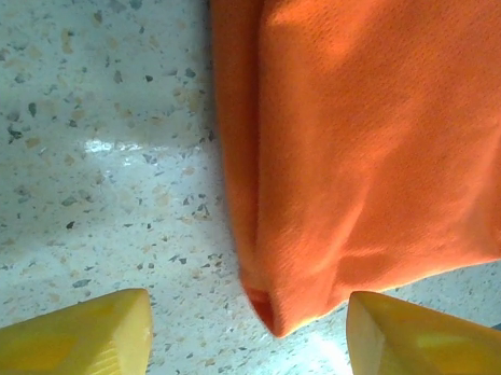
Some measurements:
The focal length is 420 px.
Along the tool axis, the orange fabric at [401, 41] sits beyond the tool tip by 0.038 m.
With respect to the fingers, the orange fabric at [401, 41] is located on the right.
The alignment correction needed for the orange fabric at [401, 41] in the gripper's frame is 0.037 m right and 0.052 m up.
